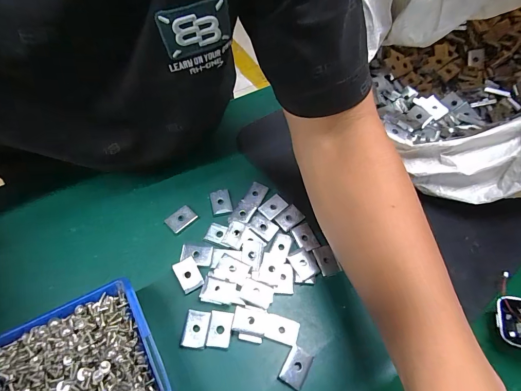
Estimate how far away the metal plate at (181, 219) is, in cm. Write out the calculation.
Edge pixels: (169, 228), (192, 210)
Physical span ≈ 2.9 cm
Apparent span = √((192 - 169)² + (228 - 210)²) = 29 px
Focal length ≈ 320 px
Depth = focal length × physical span / apparent span = 320 × 2.9 / 29 = 32.0 cm
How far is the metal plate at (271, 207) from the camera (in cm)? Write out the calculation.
Edge pixels: (263, 215), (282, 198)
Physical span ≈ 2.7 cm
Apparent span = √((282 - 263)² + (215 - 198)²) = 25 px
Depth = focal length × physical span / apparent span = 320 × 2.7 / 25 = 34.6 cm
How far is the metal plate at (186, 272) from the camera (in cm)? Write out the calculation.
Edge pixels: (181, 260), (195, 289)
Physical span ≈ 2.9 cm
Apparent span = √((195 - 181)² + (289 - 260)²) = 32 px
Depth = focal length × physical span / apparent span = 320 × 2.9 / 32 = 29.0 cm
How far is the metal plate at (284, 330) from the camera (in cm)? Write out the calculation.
Edge pixels: (264, 324), (298, 335)
Physical span ≈ 3.0 cm
Apparent span = √((298 - 264)² + (335 - 324)²) = 36 px
Depth = focal length × physical span / apparent span = 320 × 3.0 / 36 = 26.7 cm
